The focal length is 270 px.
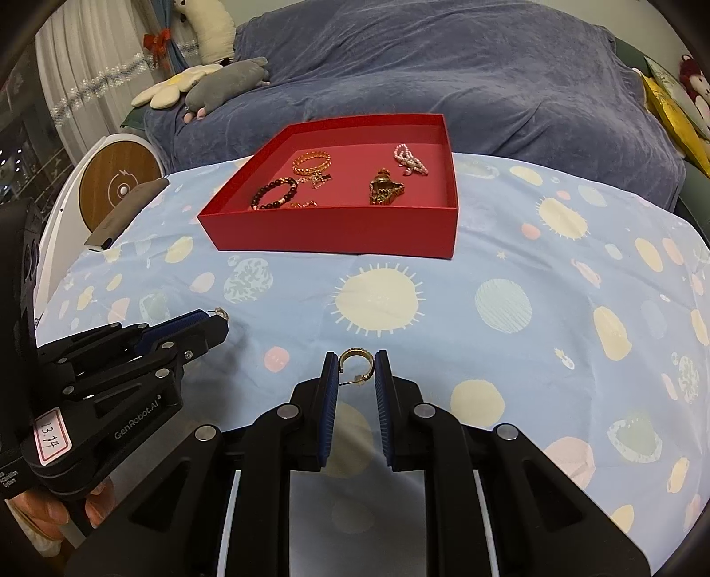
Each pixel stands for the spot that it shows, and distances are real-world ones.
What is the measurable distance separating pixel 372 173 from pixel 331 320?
0.677ft

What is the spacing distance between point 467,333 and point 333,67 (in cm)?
122.9

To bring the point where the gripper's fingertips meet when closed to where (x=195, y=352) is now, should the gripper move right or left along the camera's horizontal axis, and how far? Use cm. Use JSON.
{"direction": "left", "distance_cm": 9.1}

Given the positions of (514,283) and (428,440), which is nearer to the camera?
(428,440)

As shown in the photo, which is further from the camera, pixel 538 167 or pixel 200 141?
pixel 200 141

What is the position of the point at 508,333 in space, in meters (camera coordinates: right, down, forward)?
(0.107, 0.031, 0.168)

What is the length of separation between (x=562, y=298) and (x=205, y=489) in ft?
0.79

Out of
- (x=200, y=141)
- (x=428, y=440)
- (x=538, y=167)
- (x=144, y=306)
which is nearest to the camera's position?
(x=428, y=440)

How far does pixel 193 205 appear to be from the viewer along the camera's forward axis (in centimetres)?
35.5

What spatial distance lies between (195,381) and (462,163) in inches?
14.94

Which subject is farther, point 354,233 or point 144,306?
point 144,306

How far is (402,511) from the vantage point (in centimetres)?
11.1

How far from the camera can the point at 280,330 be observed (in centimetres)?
19.7

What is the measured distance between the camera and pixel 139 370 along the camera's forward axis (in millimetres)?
91

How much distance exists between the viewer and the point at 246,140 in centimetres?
83.2

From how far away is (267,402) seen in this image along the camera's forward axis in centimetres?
16.3

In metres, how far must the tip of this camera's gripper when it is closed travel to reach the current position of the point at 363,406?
0.04

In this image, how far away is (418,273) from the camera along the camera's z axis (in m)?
0.21

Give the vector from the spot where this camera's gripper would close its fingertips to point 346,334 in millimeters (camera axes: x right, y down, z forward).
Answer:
(-7, -4, 58)

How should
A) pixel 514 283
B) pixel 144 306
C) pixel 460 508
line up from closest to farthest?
pixel 460 508
pixel 514 283
pixel 144 306

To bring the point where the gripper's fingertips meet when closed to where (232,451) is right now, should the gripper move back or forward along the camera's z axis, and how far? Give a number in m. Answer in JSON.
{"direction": "back", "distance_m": 0.065}

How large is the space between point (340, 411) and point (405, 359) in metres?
0.05

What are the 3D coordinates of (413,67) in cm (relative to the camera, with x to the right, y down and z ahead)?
(22.1, -83.9, 77.0)

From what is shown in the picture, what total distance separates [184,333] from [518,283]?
23.4 centimetres

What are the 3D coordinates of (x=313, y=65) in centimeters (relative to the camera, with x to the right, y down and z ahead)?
(-18.5, -100.3, 91.9)

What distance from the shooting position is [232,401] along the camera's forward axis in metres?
0.17

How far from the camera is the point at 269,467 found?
0.06 m
